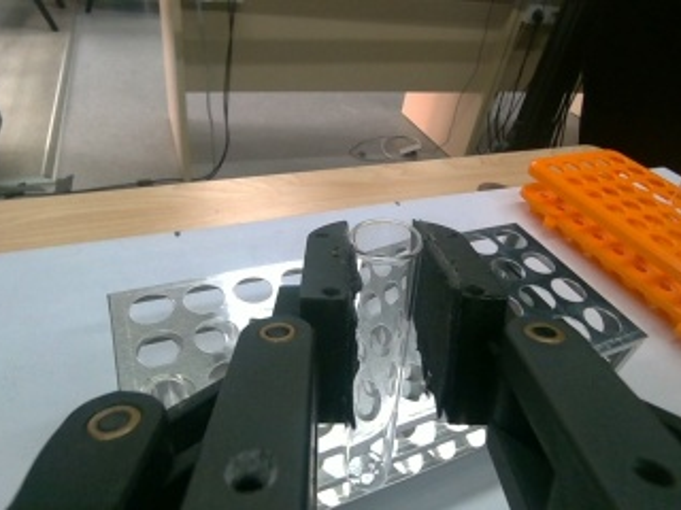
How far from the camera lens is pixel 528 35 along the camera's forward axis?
1643 millimetres

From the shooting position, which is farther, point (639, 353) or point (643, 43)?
point (643, 43)

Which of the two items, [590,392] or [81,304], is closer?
[590,392]

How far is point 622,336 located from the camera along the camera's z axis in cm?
23.3

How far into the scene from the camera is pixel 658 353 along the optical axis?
33.3 cm

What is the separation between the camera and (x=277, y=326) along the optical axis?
7.4 centimetres

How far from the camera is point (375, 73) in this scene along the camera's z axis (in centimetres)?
157.4

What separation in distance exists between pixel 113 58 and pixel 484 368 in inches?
117.50

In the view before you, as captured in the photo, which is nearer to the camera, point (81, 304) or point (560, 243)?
point (81, 304)

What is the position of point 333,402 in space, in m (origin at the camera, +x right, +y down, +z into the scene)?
(-0.001, 0.027, 0.084)

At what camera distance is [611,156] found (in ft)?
1.55

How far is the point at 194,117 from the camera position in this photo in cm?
162.0

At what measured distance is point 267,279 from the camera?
22.8 cm

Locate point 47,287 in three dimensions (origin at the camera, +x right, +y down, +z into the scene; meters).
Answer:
(-0.193, 0.022, 0.299)

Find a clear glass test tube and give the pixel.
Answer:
(377,319)

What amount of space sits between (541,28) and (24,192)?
1841mm

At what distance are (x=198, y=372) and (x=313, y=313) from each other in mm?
119

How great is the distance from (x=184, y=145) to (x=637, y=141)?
54.43 inches
